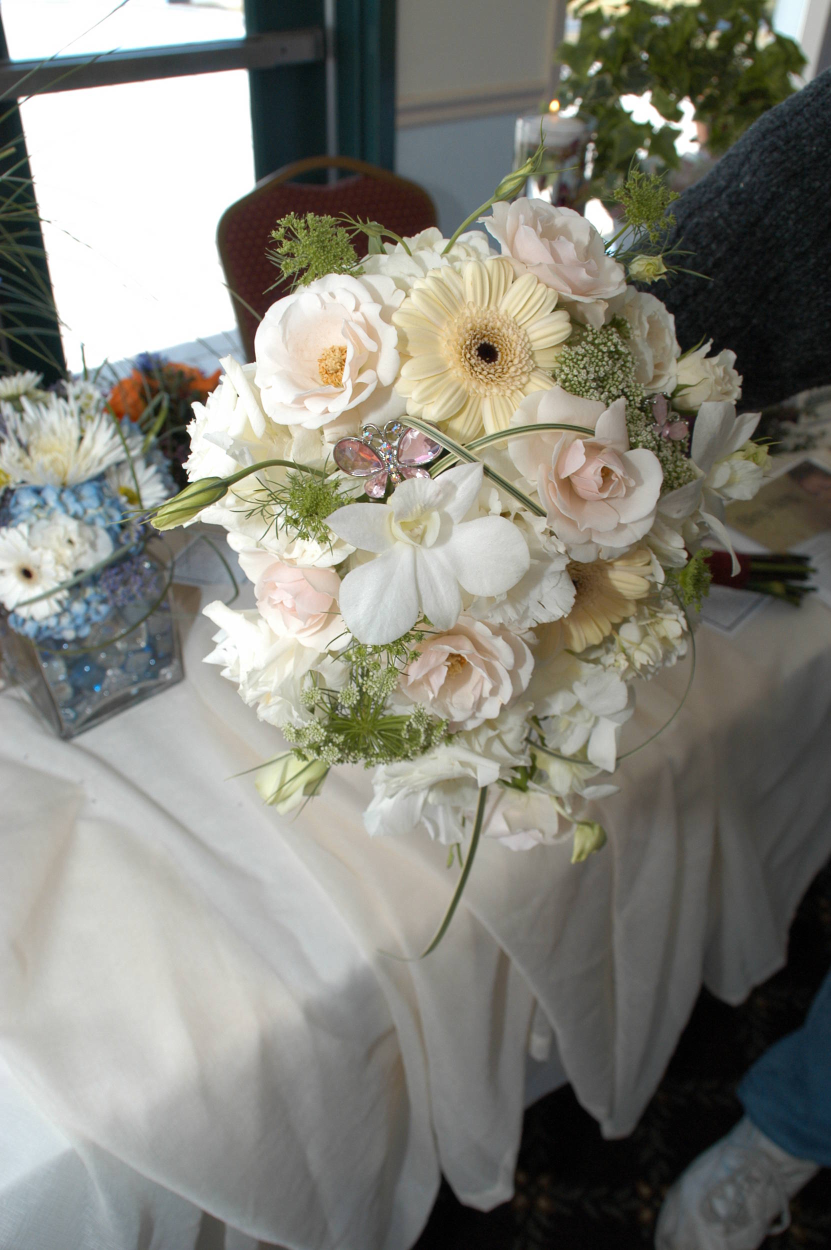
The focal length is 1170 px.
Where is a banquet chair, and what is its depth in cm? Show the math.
Location: (306, 199)
Edges: (224, 269), (394, 174)
Size in the image = √((394 - 224)² + (269 - 174)²) = 195 px
Physical size ≈ 27.4 cm
Depth = focal length · physical size / size in the image = 1170 · 27.4 / 195 = 164.4 cm
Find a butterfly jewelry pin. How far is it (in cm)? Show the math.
Location: (386, 455)
Edges: (335, 463), (440, 448)
Size in the image = √((440 - 335)² + (463 - 448)²) = 106 px
Physical size ≈ 5.1 cm
Depth = focal length · physical size / size in the image = 1170 · 5.1 / 106 = 56.3 cm
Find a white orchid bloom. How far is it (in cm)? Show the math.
Location: (424, 556)
Edges: (341, 599), (501, 516)
Size in the image = √((501 - 341)² + (599 - 516)²) = 180 px
Physical size ≈ 8.0 cm
Depth = focal length · physical size / size in the image = 1170 · 8.0 / 180 = 52.0 cm
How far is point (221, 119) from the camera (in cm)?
209.3
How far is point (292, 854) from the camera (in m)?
0.81
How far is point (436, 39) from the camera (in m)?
2.12
